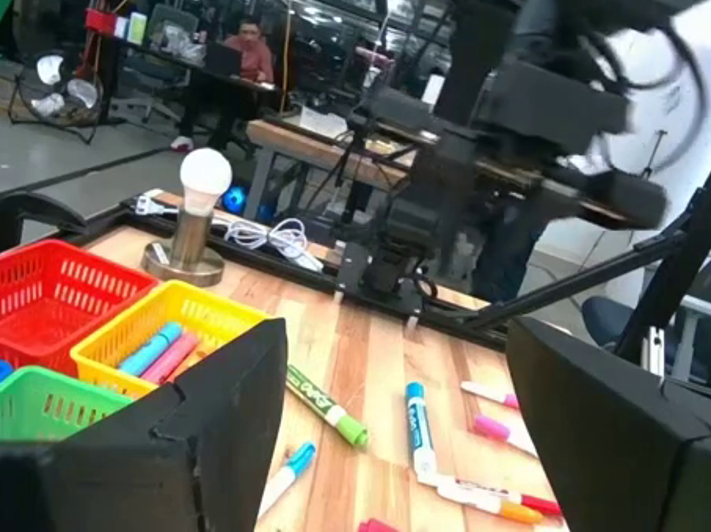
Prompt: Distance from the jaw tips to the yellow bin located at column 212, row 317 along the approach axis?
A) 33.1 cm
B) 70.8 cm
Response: A)

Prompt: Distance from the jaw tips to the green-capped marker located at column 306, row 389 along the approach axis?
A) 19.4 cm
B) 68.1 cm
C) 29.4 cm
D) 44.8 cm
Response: C)

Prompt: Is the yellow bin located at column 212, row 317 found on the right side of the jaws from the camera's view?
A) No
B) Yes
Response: A)

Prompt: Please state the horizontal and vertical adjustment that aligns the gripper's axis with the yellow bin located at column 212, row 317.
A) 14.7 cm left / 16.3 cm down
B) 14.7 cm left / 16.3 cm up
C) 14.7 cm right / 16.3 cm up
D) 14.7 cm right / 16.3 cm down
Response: A)

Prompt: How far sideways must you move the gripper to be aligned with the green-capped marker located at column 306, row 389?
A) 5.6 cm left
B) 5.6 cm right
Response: A)

